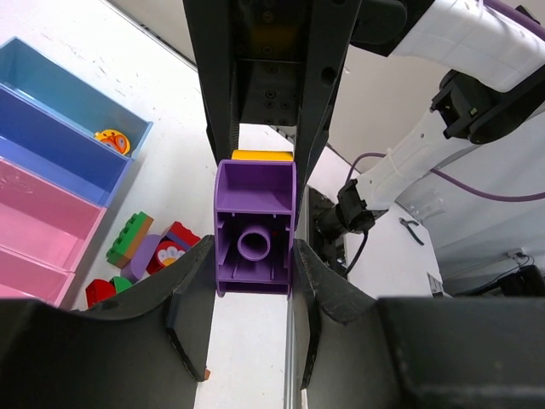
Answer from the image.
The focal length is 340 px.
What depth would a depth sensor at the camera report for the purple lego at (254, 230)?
13.3 centimeters.
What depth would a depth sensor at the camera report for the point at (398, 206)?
109.2 centimeters.
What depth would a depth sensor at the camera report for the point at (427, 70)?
73.6 centimeters.
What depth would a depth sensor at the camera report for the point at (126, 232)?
39.4 centimeters.
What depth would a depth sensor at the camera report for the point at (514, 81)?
34.6 centimeters.
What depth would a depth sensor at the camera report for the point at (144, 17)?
70.9 centimeters.
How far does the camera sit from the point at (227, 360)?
42.7 centimeters.
